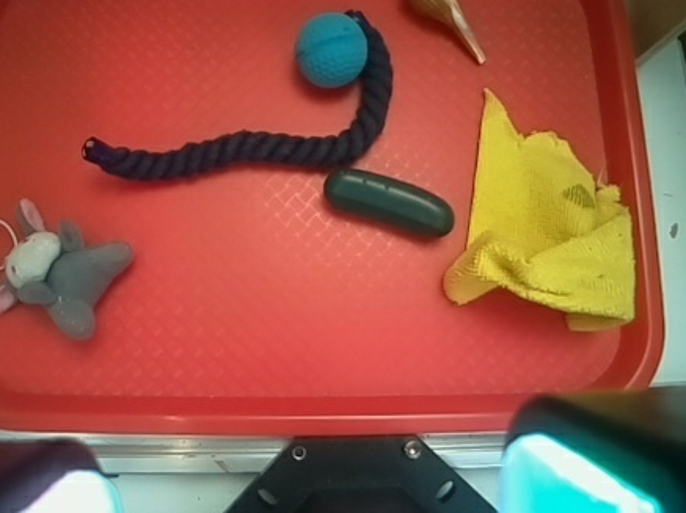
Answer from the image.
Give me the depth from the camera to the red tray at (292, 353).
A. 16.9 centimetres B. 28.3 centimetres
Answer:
B. 28.3 centimetres
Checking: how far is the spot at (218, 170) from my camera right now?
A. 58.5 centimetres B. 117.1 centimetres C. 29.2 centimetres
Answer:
C. 29.2 centimetres
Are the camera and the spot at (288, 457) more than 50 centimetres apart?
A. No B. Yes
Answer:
A. No
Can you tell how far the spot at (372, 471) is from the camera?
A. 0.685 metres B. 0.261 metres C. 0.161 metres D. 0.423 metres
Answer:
B. 0.261 metres
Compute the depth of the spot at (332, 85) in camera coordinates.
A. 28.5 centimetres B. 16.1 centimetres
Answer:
A. 28.5 centimetres
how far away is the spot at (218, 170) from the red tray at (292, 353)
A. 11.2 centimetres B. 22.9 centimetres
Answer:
A. 11.2 centimetres
